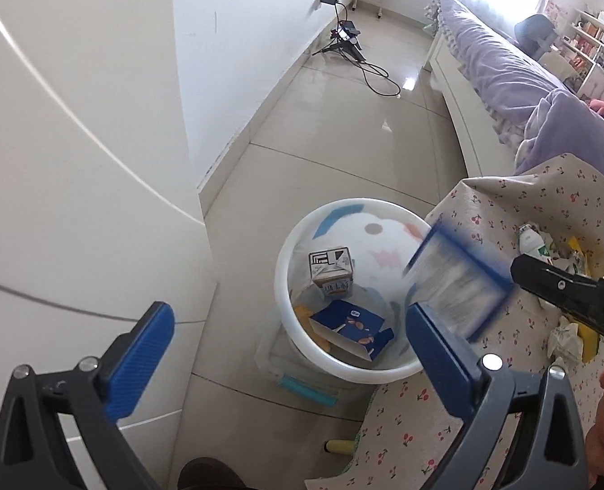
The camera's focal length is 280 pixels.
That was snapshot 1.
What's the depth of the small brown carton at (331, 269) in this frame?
roughly 31.8 centimetres

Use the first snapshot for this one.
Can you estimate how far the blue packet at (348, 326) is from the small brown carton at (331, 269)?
roughly 10.3 centimetres

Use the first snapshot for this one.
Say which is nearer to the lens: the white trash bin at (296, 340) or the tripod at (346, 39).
the white trash bin

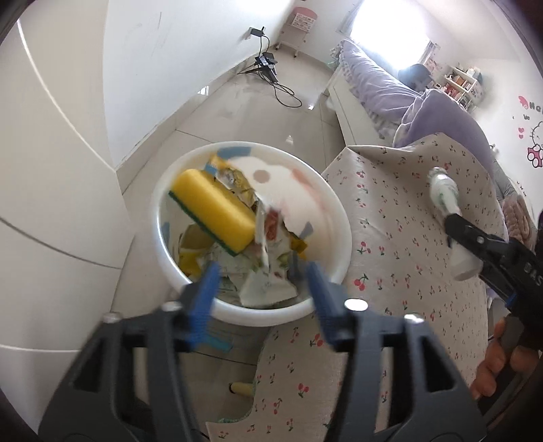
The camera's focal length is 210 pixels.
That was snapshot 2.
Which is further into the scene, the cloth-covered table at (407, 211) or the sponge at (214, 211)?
the cloth-covered table

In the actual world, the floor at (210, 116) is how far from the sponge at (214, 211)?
roughly 72.4 centimetres

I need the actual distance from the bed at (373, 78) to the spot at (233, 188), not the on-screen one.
roughly 87.6 centimetres

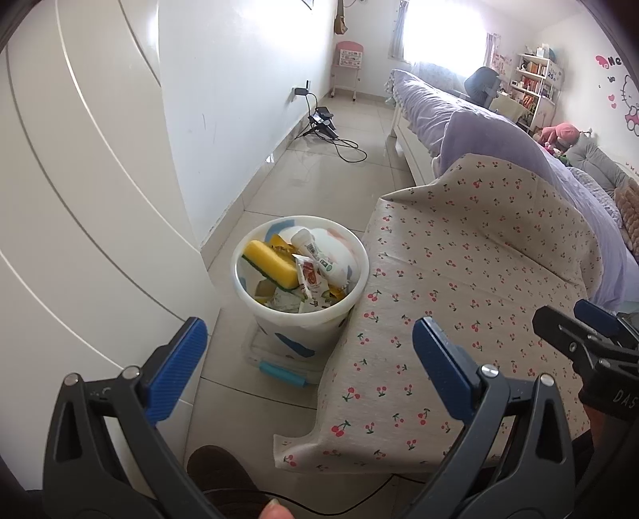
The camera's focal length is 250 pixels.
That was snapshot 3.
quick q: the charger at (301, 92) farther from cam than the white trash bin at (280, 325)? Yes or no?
yes

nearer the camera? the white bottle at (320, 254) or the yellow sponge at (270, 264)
the yellow sponge

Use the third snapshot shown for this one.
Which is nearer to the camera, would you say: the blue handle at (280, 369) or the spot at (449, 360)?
the spot at (449, 360)

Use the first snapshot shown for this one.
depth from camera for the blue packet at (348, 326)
roughly 36.9 centimetres

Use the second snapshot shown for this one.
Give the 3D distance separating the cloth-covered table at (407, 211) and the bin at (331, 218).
roughly 16.4 centimetres

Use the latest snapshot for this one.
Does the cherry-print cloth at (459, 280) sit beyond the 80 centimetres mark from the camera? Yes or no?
no

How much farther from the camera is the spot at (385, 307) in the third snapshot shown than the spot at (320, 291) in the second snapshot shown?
19.2 centimetres

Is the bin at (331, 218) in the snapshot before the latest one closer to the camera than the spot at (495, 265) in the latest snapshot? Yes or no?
yes

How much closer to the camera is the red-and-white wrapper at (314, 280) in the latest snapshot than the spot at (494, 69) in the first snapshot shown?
17.0 centimetres

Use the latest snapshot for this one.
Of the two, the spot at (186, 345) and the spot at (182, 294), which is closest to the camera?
the spot at (186, 345)

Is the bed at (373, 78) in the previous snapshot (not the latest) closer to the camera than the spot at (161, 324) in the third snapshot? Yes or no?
no

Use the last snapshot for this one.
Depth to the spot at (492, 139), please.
roughly 32.4 centimetres

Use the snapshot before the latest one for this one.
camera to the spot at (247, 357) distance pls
roughly 36.4 centimetres

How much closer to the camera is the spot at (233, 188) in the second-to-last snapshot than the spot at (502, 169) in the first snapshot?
37.1 centimetres

